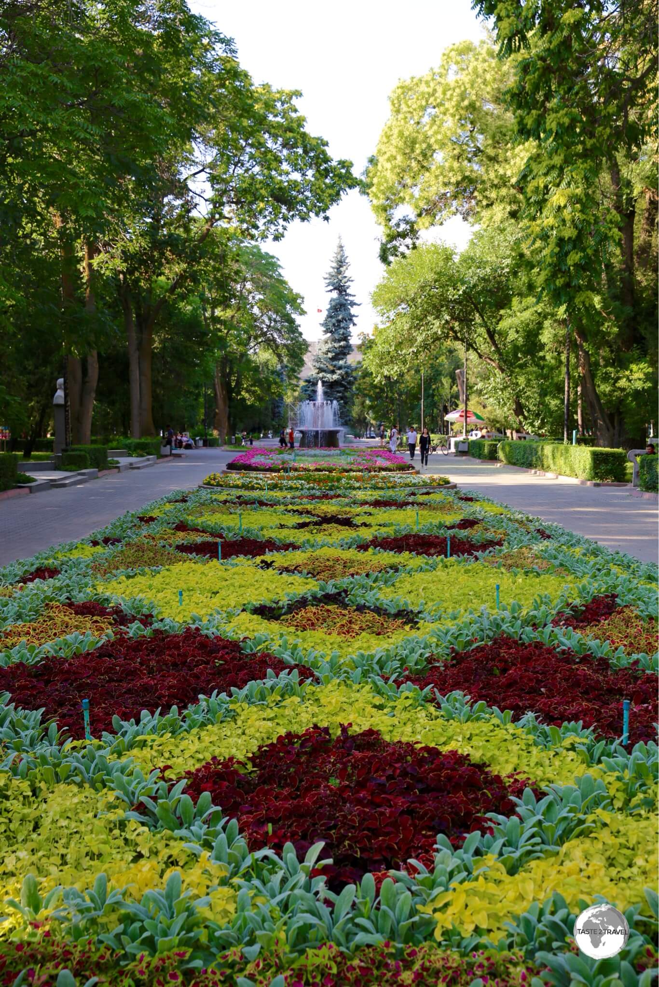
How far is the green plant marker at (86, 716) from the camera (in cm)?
408.6
